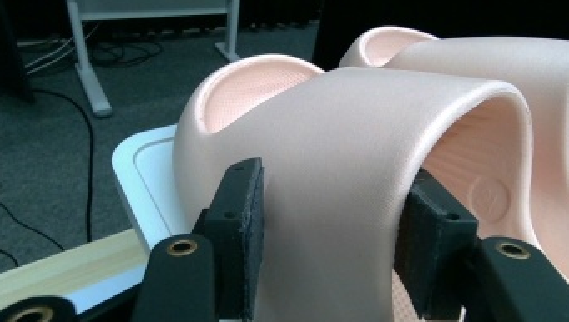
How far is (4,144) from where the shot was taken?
1312 mm

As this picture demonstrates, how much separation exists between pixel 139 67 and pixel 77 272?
67.08 inches

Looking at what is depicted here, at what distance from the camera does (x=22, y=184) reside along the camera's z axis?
3.924 ft

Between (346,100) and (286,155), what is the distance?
0.074 ft

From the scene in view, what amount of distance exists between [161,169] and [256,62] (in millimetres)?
69

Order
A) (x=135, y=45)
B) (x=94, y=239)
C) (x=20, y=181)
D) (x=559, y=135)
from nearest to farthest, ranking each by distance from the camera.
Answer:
(x=559, y=135) < (x=94, y=239) < (x=20, y=181) < (x=135, y=45)

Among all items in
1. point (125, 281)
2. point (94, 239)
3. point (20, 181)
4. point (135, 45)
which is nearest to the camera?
point (125, 281)

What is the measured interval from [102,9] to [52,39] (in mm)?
395

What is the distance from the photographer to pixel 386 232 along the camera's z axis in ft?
0.253

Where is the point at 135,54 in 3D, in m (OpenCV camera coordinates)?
(-0.779, -0.561, 1.916)

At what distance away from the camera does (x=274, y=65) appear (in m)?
0.185

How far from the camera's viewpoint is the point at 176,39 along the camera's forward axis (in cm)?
212.0

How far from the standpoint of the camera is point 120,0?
1.626 meters

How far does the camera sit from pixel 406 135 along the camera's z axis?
0.082 metres

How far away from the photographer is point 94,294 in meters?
0.291

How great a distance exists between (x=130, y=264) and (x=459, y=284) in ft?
1.044

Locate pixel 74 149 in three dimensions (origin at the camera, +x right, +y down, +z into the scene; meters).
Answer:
(-0.778, -0.043, 1.350)

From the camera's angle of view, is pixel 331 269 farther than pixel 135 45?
No

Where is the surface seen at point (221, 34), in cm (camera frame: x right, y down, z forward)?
(-39.5, -79.1, 227.1)

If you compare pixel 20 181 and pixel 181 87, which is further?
pixel 181 87

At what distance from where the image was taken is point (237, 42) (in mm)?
2254

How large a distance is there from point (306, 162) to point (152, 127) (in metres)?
1.523
